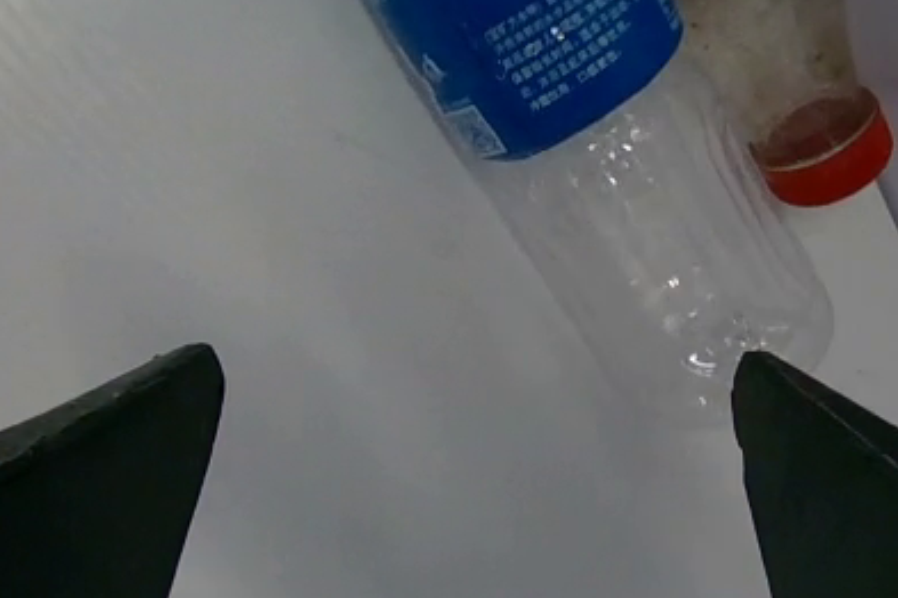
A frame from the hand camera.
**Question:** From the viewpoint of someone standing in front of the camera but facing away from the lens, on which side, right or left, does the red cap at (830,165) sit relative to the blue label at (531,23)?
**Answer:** right

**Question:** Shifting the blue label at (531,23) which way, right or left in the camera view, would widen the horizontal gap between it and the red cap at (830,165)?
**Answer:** left

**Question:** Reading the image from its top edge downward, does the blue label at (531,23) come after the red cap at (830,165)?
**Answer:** no

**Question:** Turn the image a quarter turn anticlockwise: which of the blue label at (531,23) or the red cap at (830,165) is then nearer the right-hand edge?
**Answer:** the red cap

